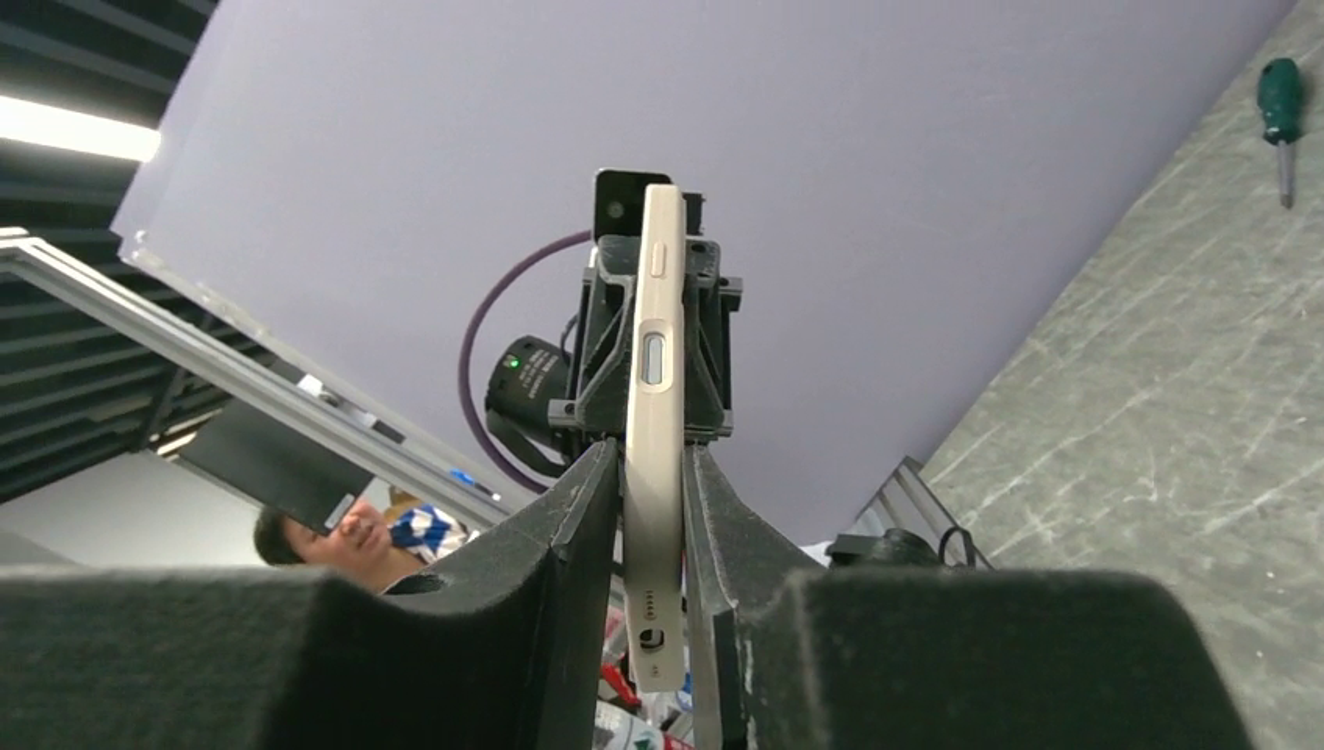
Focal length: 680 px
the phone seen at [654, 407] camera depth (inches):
5.8
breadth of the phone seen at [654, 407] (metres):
0.012
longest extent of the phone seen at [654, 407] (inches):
5.9
